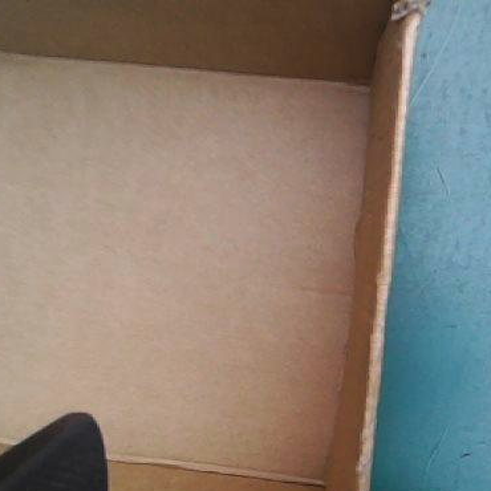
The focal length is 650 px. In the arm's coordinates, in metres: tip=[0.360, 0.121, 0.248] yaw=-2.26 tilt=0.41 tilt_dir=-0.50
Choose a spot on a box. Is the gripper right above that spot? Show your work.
Box: at (161, 179)
Going straight down, the gripper lands at: (374, 374)
Offset right in the image: about -0.097 m
Offset up in the image: about 0.085 m
Image right, in the arm's axes = (cos(yaw), sin(yaw)) = (cos(-2.26), sin(-2.26)) = (-0.636, -0.772)
Image up, in the arm's axes = (-sin(yaw), cos(yaw)) = (0.772, -0.636)
Move = offset right * image right + offset up * image up = -0.097 * (-0.636, -0.772) + 0.085 * (0.772, -0.636) = (0.127, 0.021) m
Target = tip + move = (0.360, 0.121) + (0.127, 0.021) = (0.487, 0.142) m
Distance to move = sqrt(0.127^2 + 0.021^2) = 0.129 m
Lined up (within 0.02 m)? 0.129 >= 0.02, so no
